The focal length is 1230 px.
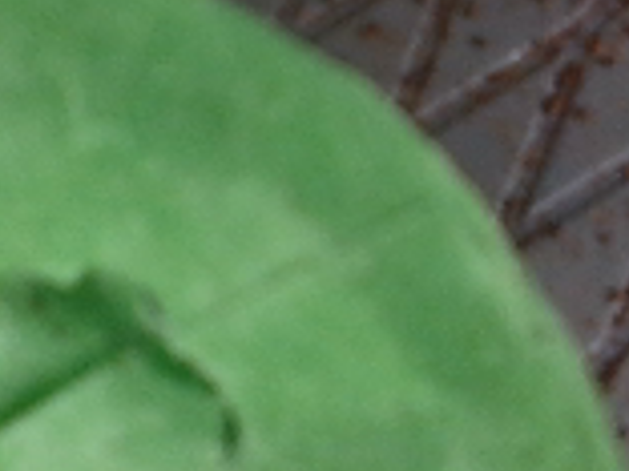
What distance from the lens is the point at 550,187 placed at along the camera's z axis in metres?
0.082

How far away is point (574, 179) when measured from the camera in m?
0.082

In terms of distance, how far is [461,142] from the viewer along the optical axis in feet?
0.267

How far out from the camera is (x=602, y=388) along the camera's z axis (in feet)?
0.273

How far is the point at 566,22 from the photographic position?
0.081 meters

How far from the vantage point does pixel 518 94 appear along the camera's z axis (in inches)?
3.20

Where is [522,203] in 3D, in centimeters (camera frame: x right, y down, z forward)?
(1.4, -0.2, 8.2)

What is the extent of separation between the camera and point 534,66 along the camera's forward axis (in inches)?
3.20

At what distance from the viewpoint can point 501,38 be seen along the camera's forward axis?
0.081m

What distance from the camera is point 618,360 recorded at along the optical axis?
0.083 meters

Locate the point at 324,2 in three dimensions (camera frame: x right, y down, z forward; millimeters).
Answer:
(1, -15, 81)
